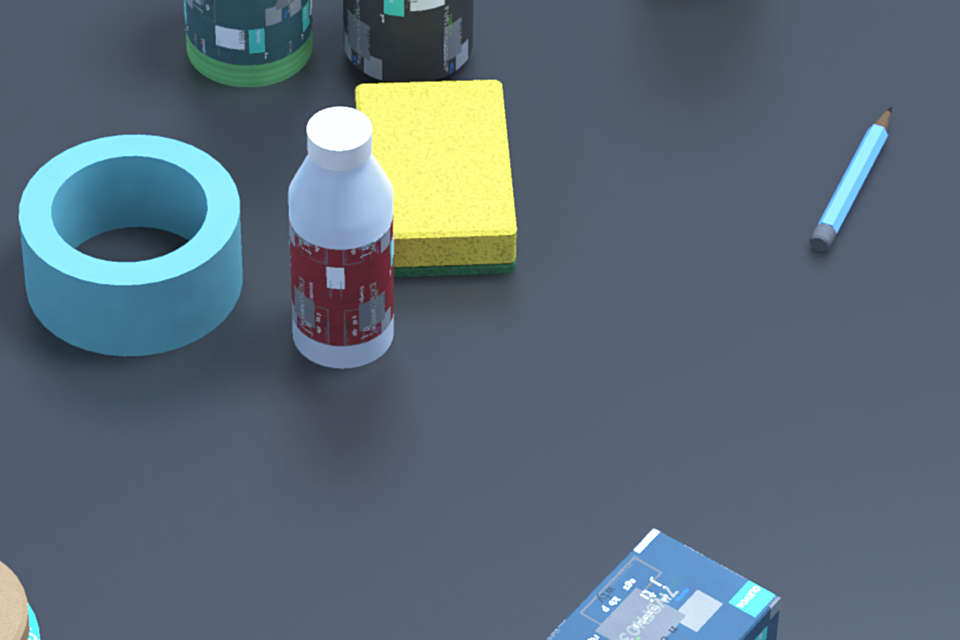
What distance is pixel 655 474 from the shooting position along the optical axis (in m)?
1.776

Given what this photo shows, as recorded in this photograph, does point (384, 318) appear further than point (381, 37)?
No

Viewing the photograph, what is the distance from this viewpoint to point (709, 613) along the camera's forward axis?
1.456 meters

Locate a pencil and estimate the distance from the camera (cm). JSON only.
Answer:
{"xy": [850, 184], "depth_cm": 190.5}

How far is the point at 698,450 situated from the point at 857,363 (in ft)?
0.324

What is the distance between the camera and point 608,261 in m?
1.878

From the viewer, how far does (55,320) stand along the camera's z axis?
5.996 feet

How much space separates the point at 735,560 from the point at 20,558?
0.329 m

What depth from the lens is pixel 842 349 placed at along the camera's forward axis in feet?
6.024

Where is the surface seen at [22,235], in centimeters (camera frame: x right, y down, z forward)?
(-22.0, -4.1, 181.9)

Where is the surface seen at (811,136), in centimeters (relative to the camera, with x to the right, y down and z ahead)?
(17.1, -9.5, 194.6)

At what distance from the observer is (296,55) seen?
1.968 metres

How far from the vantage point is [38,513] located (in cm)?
175.3

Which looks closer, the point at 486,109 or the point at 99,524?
the point at 99,524

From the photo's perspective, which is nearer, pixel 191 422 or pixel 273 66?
pixel 191 422

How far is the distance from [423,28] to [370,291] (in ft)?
0.655

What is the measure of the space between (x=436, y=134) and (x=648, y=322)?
0.150 metres

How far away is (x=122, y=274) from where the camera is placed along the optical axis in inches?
70.78
